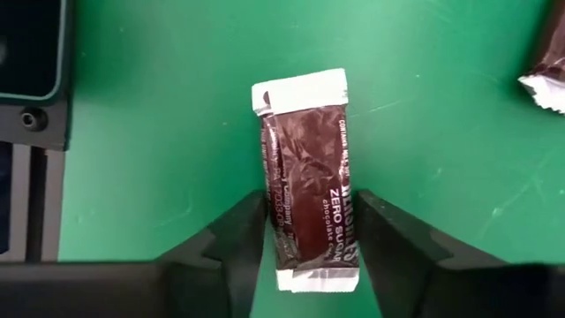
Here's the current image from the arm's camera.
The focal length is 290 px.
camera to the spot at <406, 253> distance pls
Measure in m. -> Approximately 0.070 metres.
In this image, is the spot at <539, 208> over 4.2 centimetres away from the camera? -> Yep
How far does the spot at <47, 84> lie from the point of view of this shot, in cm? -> Somewhere near 9.0 centimetres.
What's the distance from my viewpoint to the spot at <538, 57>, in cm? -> Roughly 9.2 centimetres.
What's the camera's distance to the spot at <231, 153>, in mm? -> 100 millimetres or so.
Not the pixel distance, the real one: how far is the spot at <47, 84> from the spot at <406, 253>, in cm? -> 11.7 centimetres
